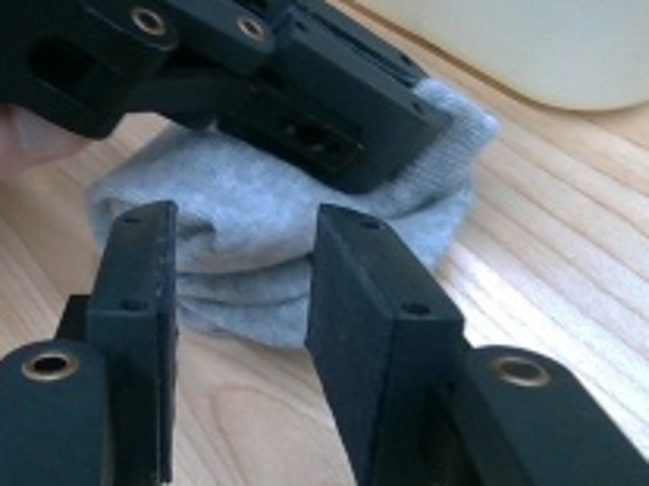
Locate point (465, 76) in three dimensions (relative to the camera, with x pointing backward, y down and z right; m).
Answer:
(-0.187, -0.043, 0.035)

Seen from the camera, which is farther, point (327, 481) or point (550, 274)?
point (550, 274)

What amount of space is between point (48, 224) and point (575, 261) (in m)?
0.124

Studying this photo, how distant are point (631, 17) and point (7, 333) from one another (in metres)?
0.153

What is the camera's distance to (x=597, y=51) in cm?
16.4

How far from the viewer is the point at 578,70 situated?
0.169 m

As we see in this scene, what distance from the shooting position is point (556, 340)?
15.0 centimetres

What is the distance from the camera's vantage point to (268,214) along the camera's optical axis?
114 millimetres

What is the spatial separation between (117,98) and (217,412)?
71 mm

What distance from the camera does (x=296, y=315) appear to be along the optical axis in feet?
0.447

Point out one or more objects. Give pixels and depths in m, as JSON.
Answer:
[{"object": "sock", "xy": [233, 246], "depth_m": 0.112}]

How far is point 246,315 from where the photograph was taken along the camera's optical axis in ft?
0.452

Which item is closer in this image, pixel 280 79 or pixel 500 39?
pixel 280 79

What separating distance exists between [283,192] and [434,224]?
39 millimetres

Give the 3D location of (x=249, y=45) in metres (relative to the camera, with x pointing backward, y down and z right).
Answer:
(-0.109, -0.032, -0.012)

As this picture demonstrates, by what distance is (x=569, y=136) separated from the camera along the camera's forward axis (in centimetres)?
17.7

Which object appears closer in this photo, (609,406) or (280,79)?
(280,79)

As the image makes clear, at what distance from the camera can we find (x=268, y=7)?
11.9 cm
